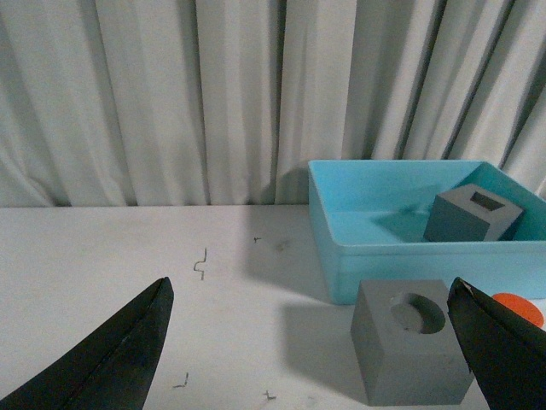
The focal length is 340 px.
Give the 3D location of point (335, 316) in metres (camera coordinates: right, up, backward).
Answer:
(0.078, -0.131, -0.420)

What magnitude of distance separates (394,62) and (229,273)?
1.311 feet

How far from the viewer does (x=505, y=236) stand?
486 mm

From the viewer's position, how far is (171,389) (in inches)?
13.35

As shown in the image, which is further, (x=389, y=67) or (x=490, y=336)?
(x=389, y=67)

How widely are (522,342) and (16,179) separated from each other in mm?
713

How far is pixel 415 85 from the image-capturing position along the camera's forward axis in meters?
0.54

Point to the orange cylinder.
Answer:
(515, 307)

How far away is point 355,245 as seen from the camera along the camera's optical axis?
0.37 metres

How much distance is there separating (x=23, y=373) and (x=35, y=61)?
1.318 feet

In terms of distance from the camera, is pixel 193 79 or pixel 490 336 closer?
pixel 490 336

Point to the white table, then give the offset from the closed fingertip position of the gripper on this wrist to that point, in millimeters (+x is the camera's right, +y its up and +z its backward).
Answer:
(127, 256), offset (-228, -49, -411)

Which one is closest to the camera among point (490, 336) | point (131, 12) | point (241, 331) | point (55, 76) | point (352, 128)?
point (490, 336)

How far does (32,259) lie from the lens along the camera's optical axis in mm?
505

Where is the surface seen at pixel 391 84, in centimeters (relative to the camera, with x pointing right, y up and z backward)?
(18.5, 19.6, -52.9)

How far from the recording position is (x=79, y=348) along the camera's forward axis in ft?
0.23

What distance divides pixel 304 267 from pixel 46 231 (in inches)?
17.01

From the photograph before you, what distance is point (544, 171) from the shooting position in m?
0.62

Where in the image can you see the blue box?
(375,256)

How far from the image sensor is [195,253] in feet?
1.71
